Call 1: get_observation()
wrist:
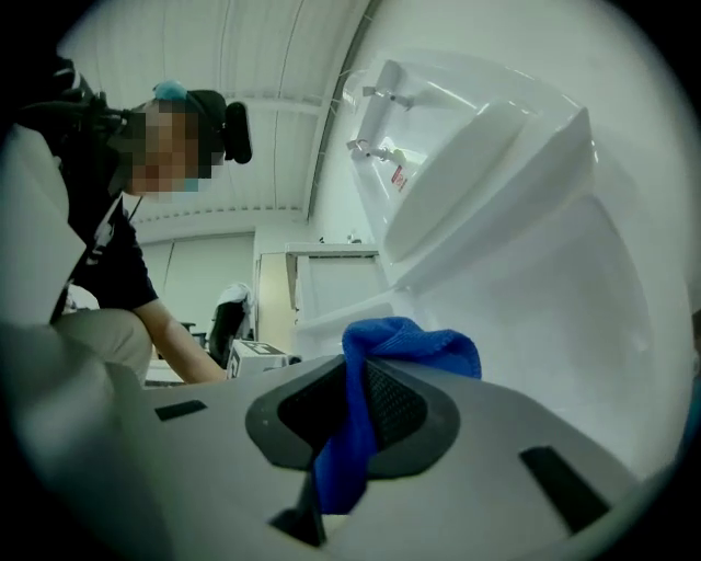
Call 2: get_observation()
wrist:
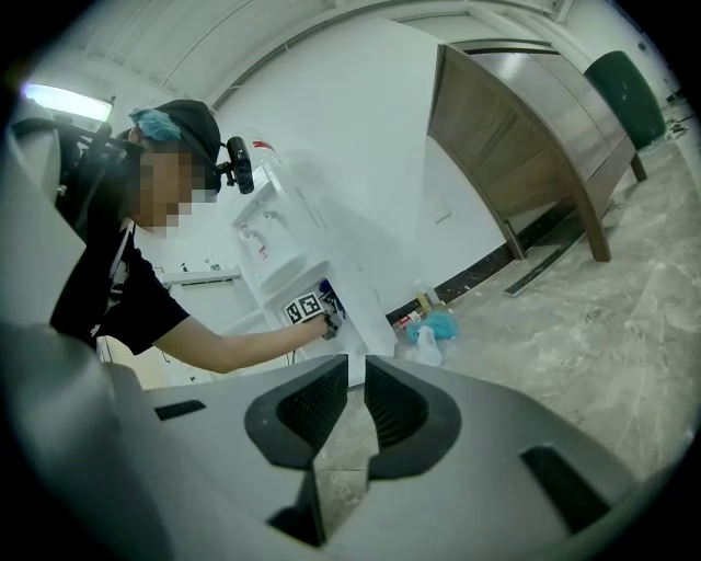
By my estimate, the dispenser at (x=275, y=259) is 546 mm from the camera.
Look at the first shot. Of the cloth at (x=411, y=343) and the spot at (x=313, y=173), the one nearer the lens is the cloth at (x=411, y=343).
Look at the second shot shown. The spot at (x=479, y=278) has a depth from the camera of 663 mm.
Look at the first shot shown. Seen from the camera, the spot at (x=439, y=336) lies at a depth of 96 mm.
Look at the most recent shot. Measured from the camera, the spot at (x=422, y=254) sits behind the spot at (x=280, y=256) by 190 mm.
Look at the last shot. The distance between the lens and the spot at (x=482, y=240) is 642 mm.
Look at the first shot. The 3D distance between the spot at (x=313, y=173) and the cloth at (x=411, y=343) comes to 2813 mm.
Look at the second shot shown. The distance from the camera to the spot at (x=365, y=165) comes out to 761 mm.
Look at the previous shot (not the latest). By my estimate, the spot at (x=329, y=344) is 351 mm from the camera.
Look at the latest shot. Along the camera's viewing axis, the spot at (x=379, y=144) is 727 mm out.
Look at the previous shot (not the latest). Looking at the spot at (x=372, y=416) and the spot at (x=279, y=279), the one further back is the spot at (x=279, y=279).
